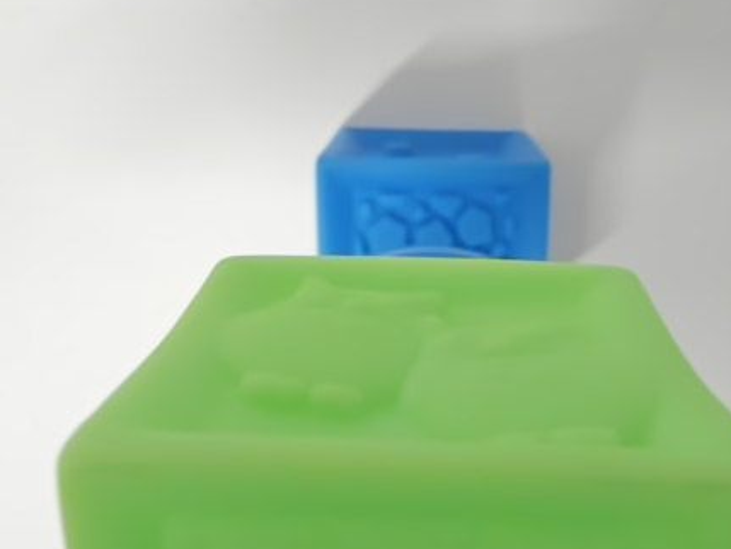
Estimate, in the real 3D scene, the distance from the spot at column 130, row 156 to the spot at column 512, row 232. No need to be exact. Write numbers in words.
twelve centimetres
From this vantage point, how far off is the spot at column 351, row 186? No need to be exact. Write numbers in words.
twenty centimetres
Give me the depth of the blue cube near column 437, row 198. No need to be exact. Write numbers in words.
twenty centimetres
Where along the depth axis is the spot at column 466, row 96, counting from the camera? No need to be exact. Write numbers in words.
twenty-four centimetres
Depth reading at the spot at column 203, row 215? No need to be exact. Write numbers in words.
twenty-six centimetres
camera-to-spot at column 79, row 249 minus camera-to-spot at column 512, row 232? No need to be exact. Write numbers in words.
six centimetres
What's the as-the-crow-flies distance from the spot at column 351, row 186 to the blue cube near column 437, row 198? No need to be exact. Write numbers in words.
two centimetres
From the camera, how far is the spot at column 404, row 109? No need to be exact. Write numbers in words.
twenty-four centimetres
